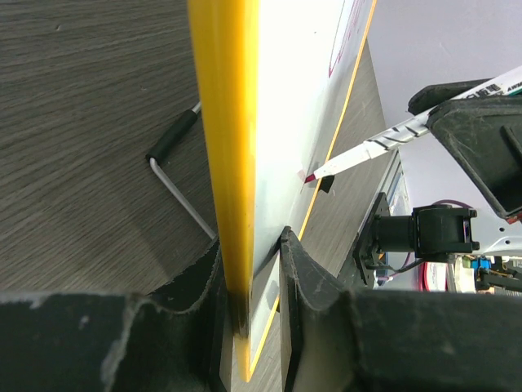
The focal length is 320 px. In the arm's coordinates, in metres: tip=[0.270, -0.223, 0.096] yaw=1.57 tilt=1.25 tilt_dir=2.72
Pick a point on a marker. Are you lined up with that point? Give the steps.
Marker: at (508, 83)
Going straight down, the gripper lands at: (146, 240)
Offset right in the picture ≈ 0.062 m
Offset up in the picture ≈ 0.070 m
Picture right, in the arm's axes = (cos(yaw), sin(yaw)) = (cos(1.57), sin(1.57)) = (0.001, 1.000)
Picture up, in the arm's axes = (-sin(yaw), cos(yaw)) = (-1.000, 0.001)
Move = offset right × picture right + offset up × picture up = 0.062 × (0.001, 1.000) + 0.070 × (-1.000, 0.001) = (-0.070, 0.062) m
New position = tip + move = (0.270, -0.223) + (-0.070, 0.062) = (0.200, -0.161) m
Length of the move = √((-0.070)² + 0.062²) = 0.094 m
Lined up (within 0.02 m)? 0.094 ≥ 0.02, so no
